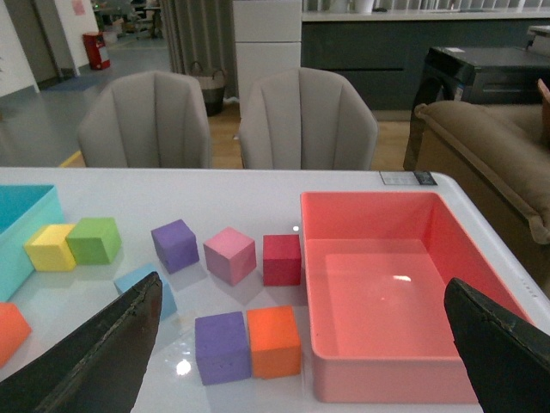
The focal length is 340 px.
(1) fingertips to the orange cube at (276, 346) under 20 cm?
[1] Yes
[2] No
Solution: 2
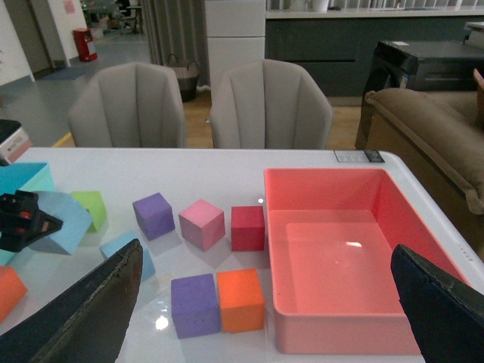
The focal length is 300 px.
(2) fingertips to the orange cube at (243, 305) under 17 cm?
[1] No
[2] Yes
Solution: 1
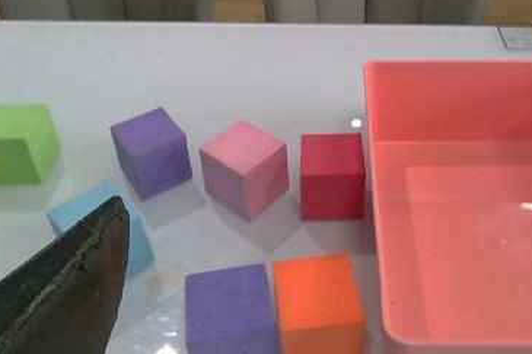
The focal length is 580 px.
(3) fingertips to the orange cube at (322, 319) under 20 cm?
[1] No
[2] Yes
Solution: 1
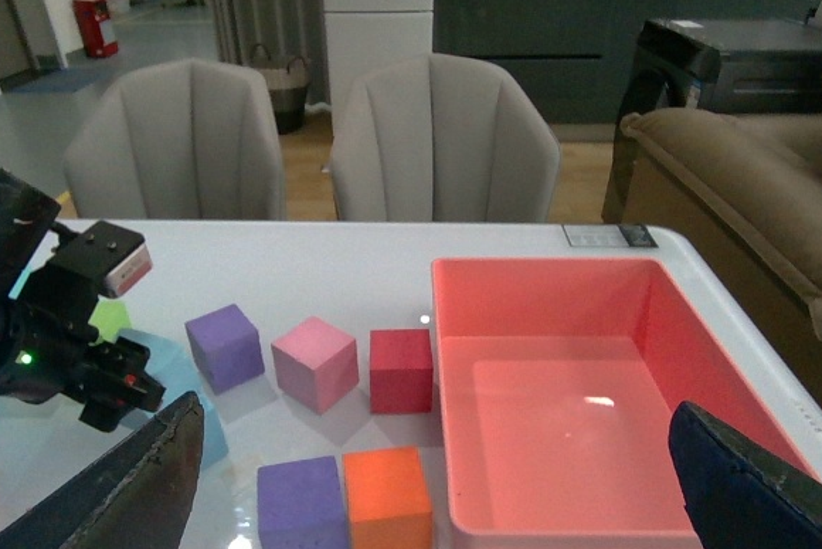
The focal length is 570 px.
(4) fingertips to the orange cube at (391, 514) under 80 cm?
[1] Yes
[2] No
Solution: 1
